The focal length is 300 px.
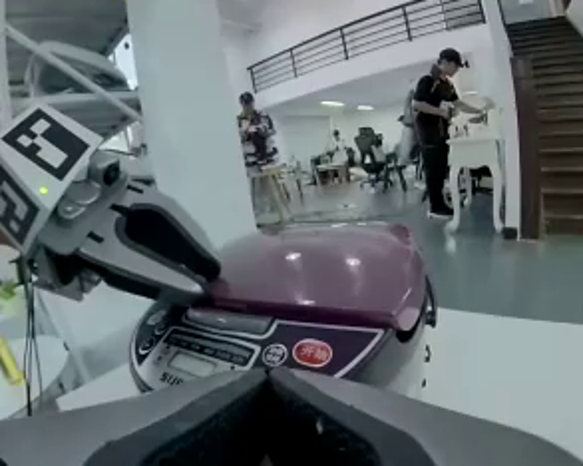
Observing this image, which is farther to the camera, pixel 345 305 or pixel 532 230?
pixel 532 230

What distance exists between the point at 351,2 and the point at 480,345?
737.6 centimetres

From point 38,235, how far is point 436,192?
3.25 meters

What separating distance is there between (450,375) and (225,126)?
927 mm

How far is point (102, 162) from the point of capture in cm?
20.1

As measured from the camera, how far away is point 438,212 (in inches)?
117.50

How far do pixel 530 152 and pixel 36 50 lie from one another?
270.5 cm

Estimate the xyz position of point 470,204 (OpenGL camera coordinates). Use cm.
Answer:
(199.3, 31.1, -308.8)

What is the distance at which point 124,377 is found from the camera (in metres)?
0.49

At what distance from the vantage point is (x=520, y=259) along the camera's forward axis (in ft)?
5.72

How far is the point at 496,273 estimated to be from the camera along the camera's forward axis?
1.67 meters

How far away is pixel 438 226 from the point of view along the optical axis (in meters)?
2.70

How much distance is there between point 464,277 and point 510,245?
2.043 feet

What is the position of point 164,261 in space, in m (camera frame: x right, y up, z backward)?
(-0.096, -0.022, -0.215)

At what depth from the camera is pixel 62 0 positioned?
755 mm

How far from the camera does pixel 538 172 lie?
177.3 cm

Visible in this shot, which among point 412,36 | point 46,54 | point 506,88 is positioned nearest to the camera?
point 46,54

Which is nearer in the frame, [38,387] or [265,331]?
[265,331]

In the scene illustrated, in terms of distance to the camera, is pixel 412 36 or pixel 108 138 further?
pixel 412 36

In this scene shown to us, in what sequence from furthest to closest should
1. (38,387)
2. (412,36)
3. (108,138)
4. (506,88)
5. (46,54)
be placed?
(412,36), (506,88), (108,138), (46,54), (38,387)

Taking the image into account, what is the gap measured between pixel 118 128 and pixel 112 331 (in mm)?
1043

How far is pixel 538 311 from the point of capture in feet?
4.06

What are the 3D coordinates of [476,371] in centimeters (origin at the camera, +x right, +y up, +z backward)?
(27.7, -20.6, -39.2)
